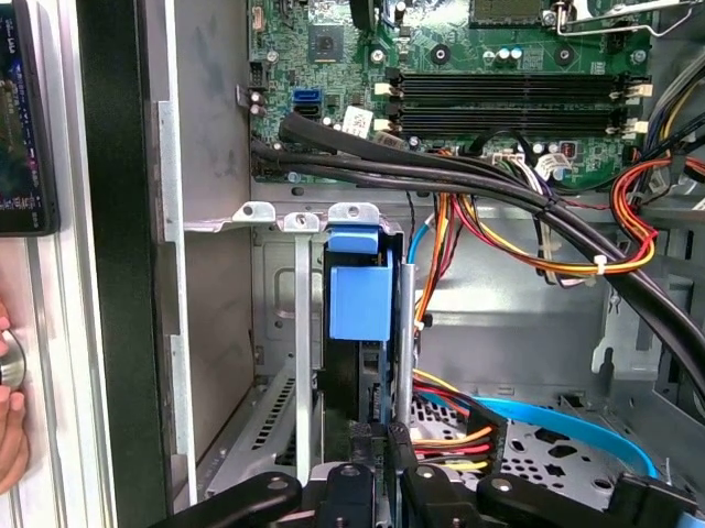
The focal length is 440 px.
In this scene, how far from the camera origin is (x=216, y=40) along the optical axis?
0.233m

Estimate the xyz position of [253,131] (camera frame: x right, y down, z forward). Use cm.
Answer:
(-6.4, -9.0, 28.4)

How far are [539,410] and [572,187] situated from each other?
14.2 cm

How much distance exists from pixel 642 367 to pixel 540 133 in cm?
15.1

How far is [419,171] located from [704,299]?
21.4cm

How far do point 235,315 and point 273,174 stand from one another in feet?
0.307

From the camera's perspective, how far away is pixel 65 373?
0.342 metres

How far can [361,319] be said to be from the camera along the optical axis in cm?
15.3

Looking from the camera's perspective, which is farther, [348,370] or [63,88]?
[63,88]

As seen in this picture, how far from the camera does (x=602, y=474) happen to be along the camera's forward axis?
22.9 cm

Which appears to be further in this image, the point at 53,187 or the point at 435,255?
the point at 53,187

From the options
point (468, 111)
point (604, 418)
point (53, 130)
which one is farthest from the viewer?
point (53, 130)

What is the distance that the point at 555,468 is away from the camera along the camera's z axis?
0.777 feet

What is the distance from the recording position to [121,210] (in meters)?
0.137

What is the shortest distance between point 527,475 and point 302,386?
0.145m

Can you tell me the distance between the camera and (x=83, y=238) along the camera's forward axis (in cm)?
32.5

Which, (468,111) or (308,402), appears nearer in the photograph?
(308,402)

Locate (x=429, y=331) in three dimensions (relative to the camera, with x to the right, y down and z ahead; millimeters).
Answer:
(55, 46, 316)

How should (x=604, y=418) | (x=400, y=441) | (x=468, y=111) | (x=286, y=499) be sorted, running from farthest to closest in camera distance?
1. (x=604, y=418)
2. (x=468, y=111)
3. (x=400, y=441)
4. (x=286, y=499)

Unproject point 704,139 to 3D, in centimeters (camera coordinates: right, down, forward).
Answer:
(22.1, -8.2, 27.1)

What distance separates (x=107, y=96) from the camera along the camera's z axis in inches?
5.17

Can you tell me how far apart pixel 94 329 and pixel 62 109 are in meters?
0.164

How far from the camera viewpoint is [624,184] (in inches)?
9.74
